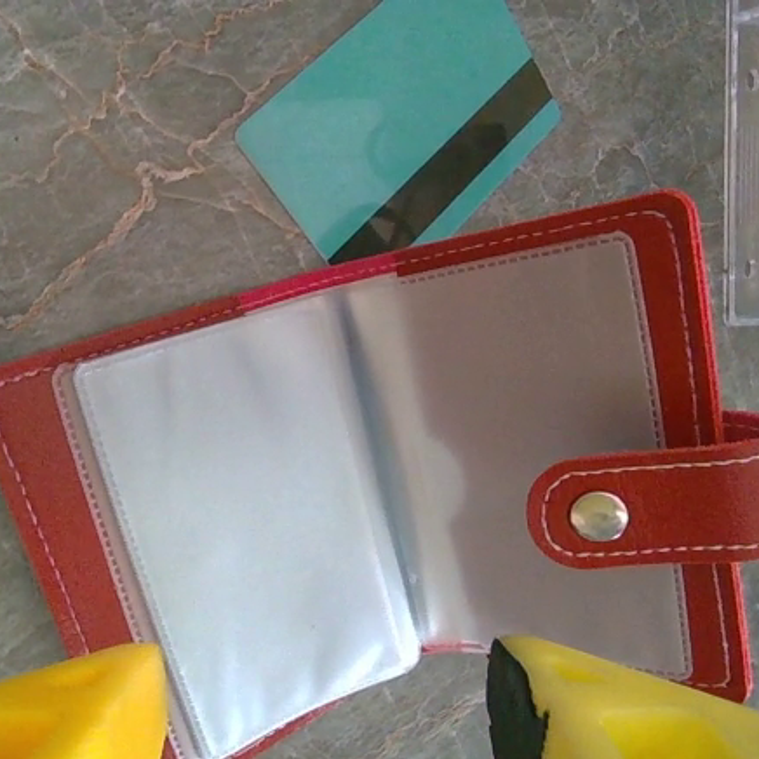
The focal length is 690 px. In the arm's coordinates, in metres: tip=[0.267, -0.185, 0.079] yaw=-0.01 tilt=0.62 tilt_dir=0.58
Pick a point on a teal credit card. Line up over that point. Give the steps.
Teal credit card: at (420, 112)
Spot straight below the gripper: (186, 558)
Offset right in the image: about 0.067 m
Offset up in the image: about 0.101 m
Image right, in the arm's axes = (cos(yaw), sin(yaw)) = (cos(-0.01), sin(-0.01)) = (1.000, -0.010)
Image up, in the arm's axes = (-sin(yaw), cos(yaw)) = (0.010, 1.000)
Move = offset right * image right + offset up * image up = 0.067 * (1.000, -0.010) + 0.101 * (0.010, 1.000) = (0.068, 0.100) m
Goal = tip + move = (0.267, -0.185) + (0.068, 0.100) = (0.335, -0.085) m
Length of the move = sqrt(0.068^2 + 0.100^2) = 0.121 m
Lined up before the move (within 0.02 m)? 0.121 >= 0.02, so no
